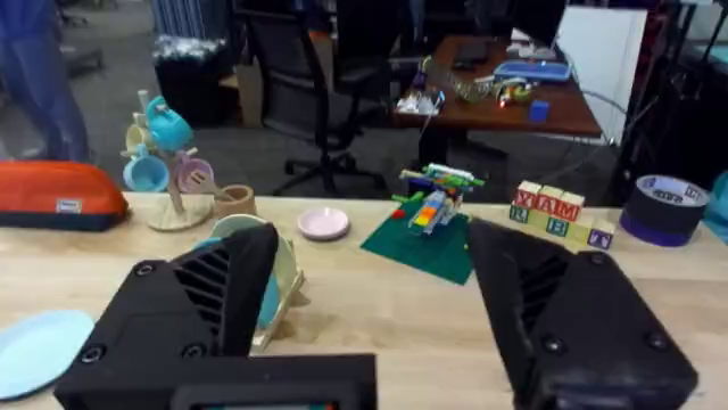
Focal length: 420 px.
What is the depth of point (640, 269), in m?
0.573
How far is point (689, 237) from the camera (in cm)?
61.4
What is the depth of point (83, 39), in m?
4.940
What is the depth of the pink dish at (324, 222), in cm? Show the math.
Real span ≈ 8.0 cm
Edges: (298, 224), (349, 224)
Span in the image = 349 - 298 = 51 px
Distance = focal length * real span / span in the image = 420 * 8.0 / 51 = 65.9 cm
